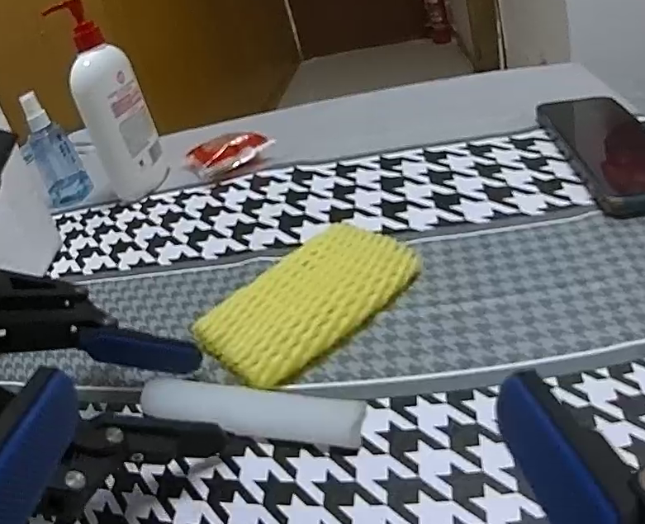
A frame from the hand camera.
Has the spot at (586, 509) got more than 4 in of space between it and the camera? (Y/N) N
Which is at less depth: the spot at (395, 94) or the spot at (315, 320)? The spot at (315, 320)
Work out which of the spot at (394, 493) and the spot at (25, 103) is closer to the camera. The spot at (394, 493)
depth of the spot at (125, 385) 10.0 in
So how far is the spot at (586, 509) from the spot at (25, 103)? 21.4 in
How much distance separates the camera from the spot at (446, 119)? 17.0 in
